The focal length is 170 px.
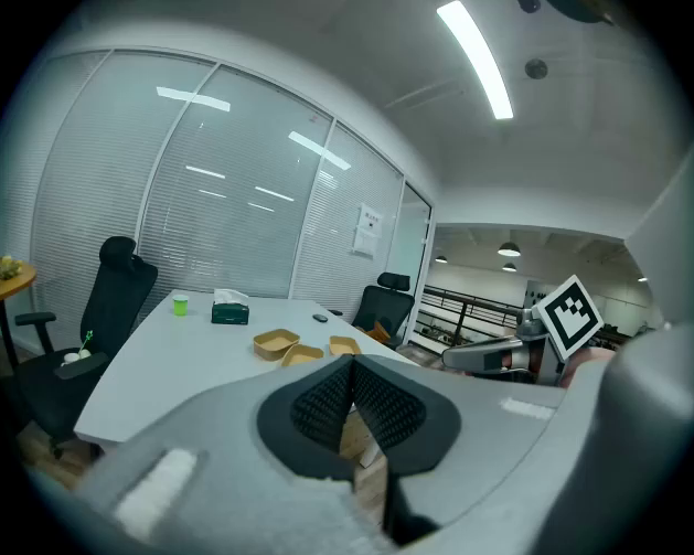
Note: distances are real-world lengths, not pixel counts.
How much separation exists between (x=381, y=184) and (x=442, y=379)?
1.956m

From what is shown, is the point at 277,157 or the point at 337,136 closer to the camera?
the point at 277,157

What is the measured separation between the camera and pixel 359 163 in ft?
4.724

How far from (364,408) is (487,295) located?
4443 millimetres

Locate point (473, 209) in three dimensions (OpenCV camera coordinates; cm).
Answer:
(199.7, -107.6, 214.1)

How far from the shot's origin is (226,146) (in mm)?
776

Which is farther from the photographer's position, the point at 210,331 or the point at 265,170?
the point at 265,170

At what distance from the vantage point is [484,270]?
3.274 metres

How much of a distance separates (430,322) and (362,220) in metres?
2.705

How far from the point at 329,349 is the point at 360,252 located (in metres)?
1.161

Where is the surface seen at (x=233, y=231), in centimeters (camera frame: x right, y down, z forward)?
(-74.1, -30.1, 94.6)

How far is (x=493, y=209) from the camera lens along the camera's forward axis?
191.1cm

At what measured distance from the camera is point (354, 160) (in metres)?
1.400

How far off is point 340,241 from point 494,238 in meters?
3.768

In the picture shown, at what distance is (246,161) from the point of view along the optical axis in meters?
0.884

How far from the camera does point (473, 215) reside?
213.5 centimetres

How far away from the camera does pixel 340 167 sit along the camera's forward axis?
4.343 feet

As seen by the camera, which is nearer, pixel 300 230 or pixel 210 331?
pixel 210 331

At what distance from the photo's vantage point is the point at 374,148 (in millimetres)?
1484

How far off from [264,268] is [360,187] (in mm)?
1153

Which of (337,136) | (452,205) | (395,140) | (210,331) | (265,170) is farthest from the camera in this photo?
(452,205)

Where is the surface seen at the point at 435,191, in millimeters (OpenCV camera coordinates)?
(1501, -1466, 2455)

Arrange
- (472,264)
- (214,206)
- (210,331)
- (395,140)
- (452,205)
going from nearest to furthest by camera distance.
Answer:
(210,331) → (214,206) → (395,140) → (452,205) → (472,264)
